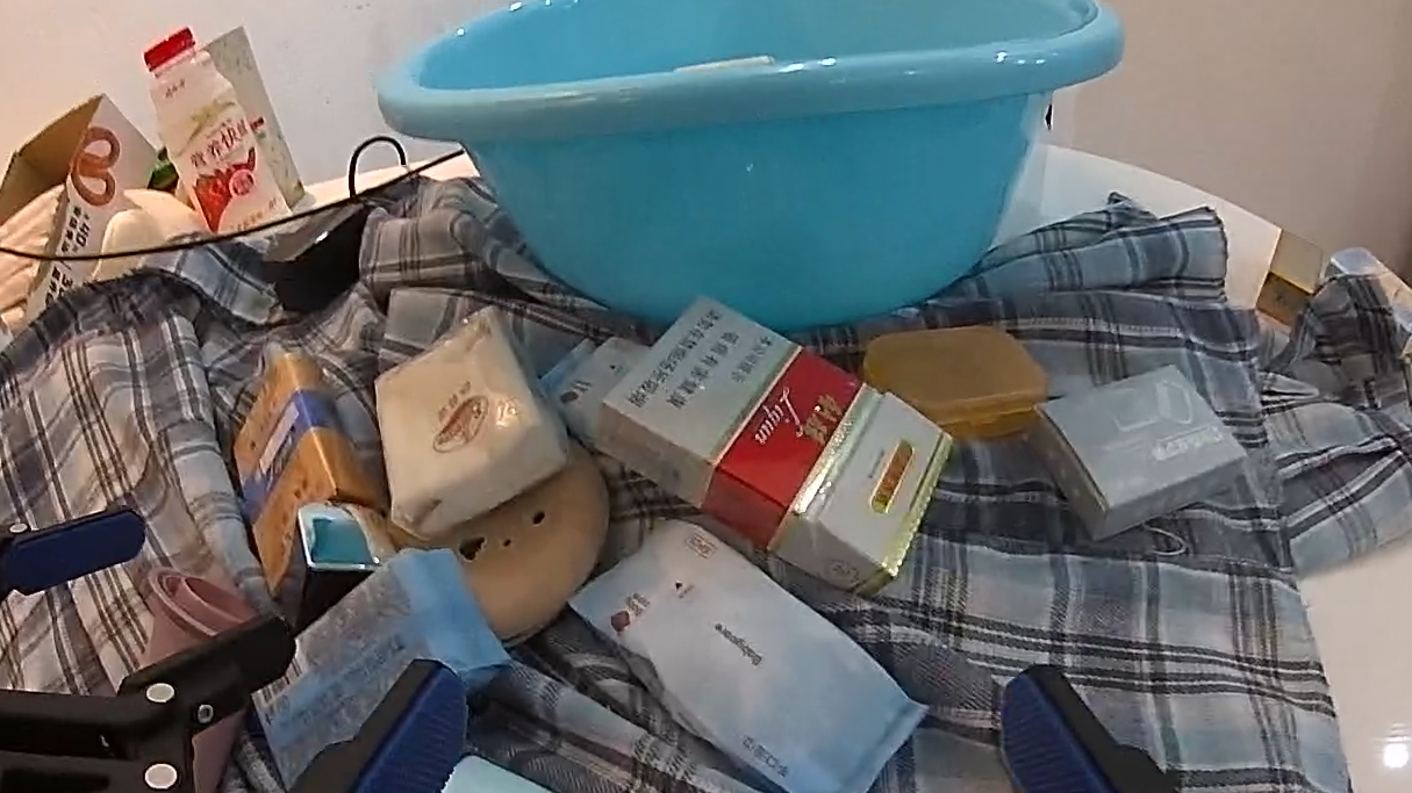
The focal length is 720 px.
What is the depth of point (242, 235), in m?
0.331
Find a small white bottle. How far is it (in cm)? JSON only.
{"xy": [210, 145], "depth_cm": 36.2}
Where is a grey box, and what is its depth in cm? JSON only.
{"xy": [1134, 449], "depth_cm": 19.7}
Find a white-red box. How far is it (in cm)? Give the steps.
Pixel: (824, 470)
Endpoints: (633, 367), (919, 521)
Size in pixels = sqrt((919 - 633)^2 + (521 - 367)^2) = 325 px
Actual size: about 8.8 cm
Distance from the camera = focal length * actual size / size in pixels = 720 * 8.8 / 325 = 19.5 cm
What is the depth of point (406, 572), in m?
0.181
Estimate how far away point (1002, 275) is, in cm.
26.6
